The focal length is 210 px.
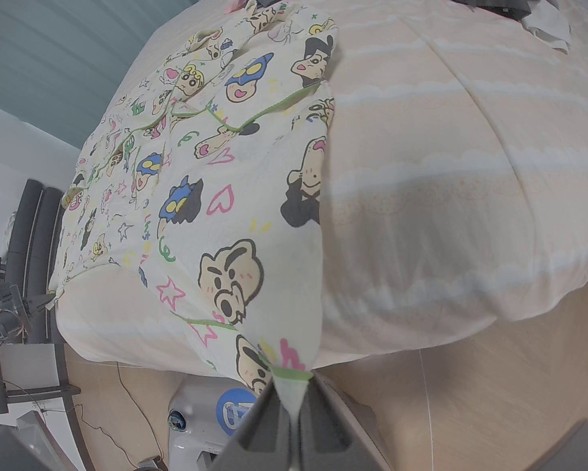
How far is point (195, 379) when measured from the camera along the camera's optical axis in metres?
0.331

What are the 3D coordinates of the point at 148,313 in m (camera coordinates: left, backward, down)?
(0.133, -0.156, 0.067)

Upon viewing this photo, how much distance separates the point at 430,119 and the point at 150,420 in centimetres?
122.9

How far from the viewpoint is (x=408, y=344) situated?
0.431 feet

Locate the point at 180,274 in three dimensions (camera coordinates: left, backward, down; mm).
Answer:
(74, -124, 24)

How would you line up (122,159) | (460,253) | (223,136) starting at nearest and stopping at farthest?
1. (460,253)
2. (223,136)
3. (122,159)

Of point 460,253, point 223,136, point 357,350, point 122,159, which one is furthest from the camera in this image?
point 122,159

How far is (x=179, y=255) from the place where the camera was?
125 mm

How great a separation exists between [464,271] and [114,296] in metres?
0.306

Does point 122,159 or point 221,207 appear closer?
point 221,207

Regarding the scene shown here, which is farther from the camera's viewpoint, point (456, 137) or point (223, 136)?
point (223, 136)

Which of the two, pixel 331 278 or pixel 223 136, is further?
pixel 223 136

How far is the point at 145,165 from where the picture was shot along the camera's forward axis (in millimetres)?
199

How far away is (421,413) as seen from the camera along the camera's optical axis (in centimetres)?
36.1

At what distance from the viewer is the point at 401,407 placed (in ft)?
1.248

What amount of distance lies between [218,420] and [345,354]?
322mm

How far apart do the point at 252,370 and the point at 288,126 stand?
0.162 m

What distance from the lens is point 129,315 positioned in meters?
0.163

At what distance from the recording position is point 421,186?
4.67 inches

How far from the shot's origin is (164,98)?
0.819 feet

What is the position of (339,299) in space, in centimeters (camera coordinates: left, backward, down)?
(-2.8, -12.0, 3.8)

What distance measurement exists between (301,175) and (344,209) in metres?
0.035

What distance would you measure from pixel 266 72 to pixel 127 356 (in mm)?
339
